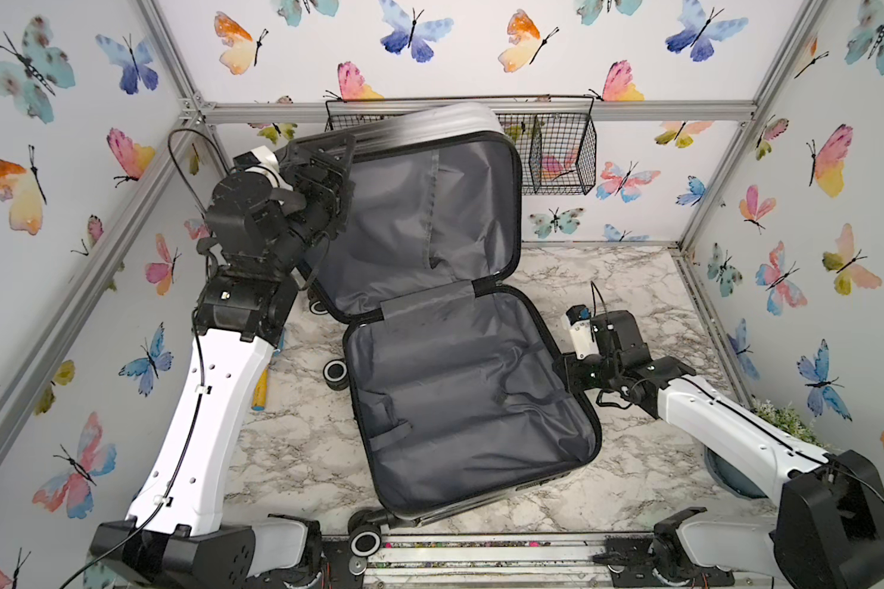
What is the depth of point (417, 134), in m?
0.695
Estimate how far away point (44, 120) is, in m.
0.643
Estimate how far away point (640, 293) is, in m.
1.134
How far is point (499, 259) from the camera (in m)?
0.996
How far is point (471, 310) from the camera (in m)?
1.002
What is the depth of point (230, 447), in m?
0.433
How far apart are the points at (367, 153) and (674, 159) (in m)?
0.758
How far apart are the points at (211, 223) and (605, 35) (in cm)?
79.2
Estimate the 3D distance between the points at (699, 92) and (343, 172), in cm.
81.5
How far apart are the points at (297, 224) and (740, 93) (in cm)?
95.0
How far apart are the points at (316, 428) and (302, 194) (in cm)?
55.3
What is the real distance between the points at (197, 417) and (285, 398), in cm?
56.8
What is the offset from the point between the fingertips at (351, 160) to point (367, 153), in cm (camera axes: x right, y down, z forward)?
1.5, -2.1, 4.1
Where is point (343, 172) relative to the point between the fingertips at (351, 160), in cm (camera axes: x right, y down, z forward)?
1.2, 4.0, -9.3
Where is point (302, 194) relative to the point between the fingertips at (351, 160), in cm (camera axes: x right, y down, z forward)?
-4.0, 6.4, -8.0
